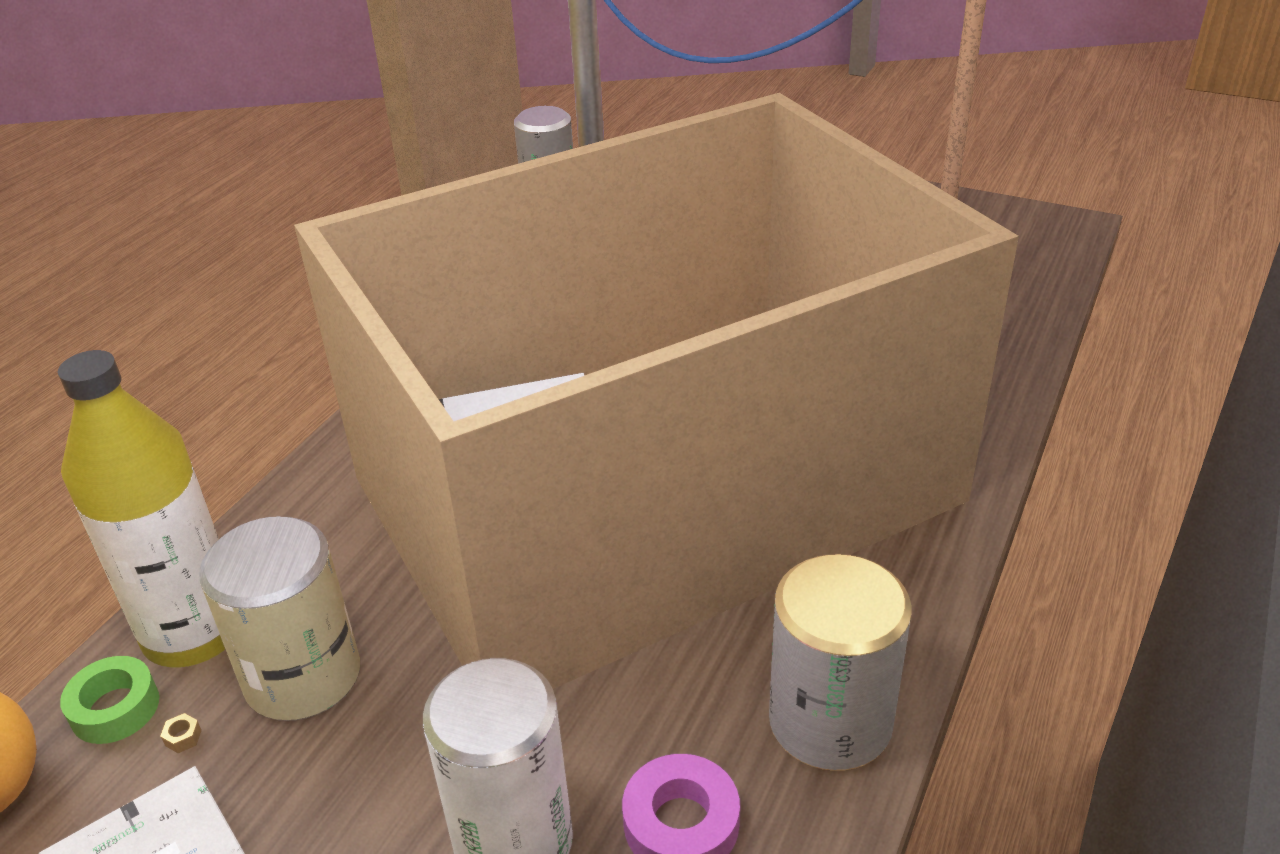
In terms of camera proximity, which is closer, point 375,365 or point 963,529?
point 375,365

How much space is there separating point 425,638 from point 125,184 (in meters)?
2.812

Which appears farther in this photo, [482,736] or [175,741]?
[175,741]

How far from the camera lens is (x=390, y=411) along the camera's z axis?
68.4 centimetres

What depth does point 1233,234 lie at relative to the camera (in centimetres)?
276.5

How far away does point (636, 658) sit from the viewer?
75.9cm

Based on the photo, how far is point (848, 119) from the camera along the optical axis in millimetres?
3328

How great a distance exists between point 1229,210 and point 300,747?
2.784m

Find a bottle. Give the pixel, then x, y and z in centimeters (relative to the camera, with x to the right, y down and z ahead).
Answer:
(140, 511), at (-29.0, 4.9, 68.5)

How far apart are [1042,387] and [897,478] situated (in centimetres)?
23.4

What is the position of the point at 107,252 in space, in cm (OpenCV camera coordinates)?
(-130.4, -42.7, 289.0)

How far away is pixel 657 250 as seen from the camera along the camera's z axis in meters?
0.915

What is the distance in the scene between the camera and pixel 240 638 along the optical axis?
2.232 feet

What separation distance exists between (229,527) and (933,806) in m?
1.119

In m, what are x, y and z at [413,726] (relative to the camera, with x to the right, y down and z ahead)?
(-0.139, 0.184, 0.723)

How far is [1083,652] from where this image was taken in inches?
71.43

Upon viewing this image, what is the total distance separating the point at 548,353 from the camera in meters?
0.917

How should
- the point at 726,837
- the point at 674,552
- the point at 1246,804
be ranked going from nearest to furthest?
the point at 1246,804
the point at 726,837
the point at 674,552
